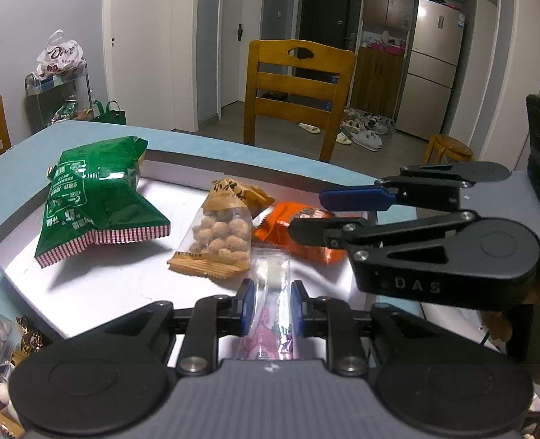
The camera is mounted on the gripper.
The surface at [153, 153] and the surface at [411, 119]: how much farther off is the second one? by 2.37 meters
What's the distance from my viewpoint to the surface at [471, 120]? Roughly 1.74 meters from the viewpoint.
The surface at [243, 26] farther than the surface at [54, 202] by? Just about 2.38 meters.
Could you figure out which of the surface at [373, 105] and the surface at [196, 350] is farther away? The surface at [373, 105] is the farther one.
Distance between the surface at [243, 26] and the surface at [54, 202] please Looks like 3.29 meters.
